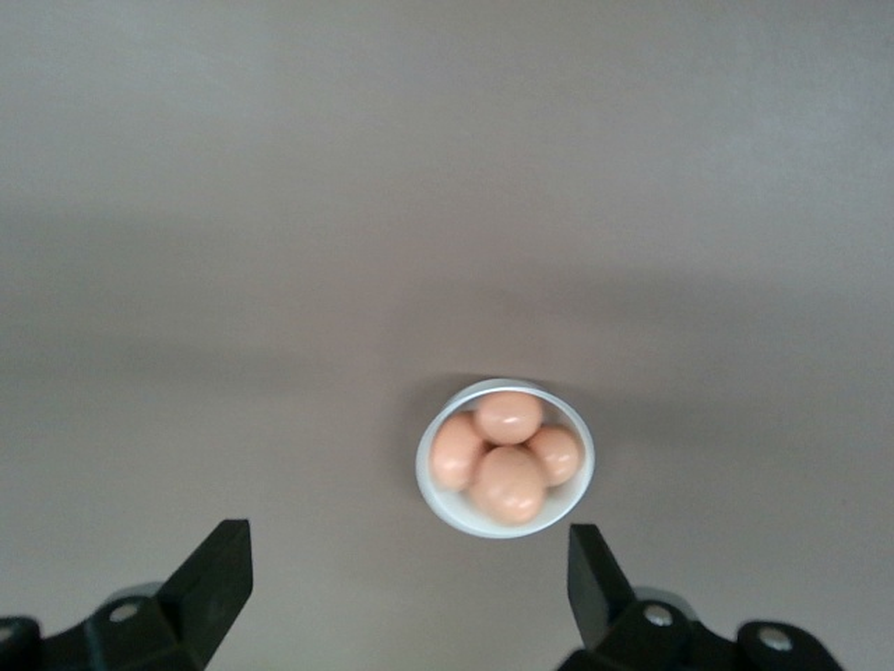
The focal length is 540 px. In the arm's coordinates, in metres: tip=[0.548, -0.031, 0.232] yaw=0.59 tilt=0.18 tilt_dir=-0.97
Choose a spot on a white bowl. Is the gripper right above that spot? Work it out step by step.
White bowl: at (451, 506)
Spot straight below the gripper: (430, 326)
Offset right in the picture ≈ 0.013 m
Offset up in the picture ≈ -0.124 m
Picture right, in the arm's axes = (cos(yaw), sin(yaw)) = (cos(0.59), sin(0.59)) = (0.831, 0.556)
Picture up, in the arm's axes = (-sin(yaw), cos(yaw)) = (-0.556, 0.831)
Move = offset right × picture right + offset up × picture up = 0.013 × (0.831, 0.556) + (-0.124) × (-0.556, 0.831) = (0.080, -0.096) m
New position = tip + move = (0.548, -0.031) + (0.080, -0.096) = (0.628, -0.127) m
Distance to move = √(0.080² + (-0.096)²) = 0.125 m
Lined up (within 0.02 m)? 0.125 ≥ 0.02, so no
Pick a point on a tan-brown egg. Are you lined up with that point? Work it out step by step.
Tan-brown egg: at (553, 443)
Spot straight below the gripper: (430, 326)
Offset right in the picture ≈ 0.084 m
Offset up in the picture ≈ -0.074 m
Picture right, in the arm's axes = (cos(yaw), sin(yaw)) = (cos(0.59), sin(0.59)) = (0.831, 0.556)
Picture up, in the arm's axes = (-sin(yaw), cos(yaw)) = (-0.556, 0.831)
Move = offset right × picture right + offset up × picture up = 0.084 × (0.831, 0.556) + (-0.074) × (-0.556, 0.831) = (0.111, -0.015) m
New position = tip + move = (0.548, -0.031) + (0.111, -0.015) = (0.659, -0.046) m
Distance to move = √(0.111² + (-0.015)²) = 0.112 m
Lined up (within 0.02 m)? 0.112 ≥ 0.02, so no
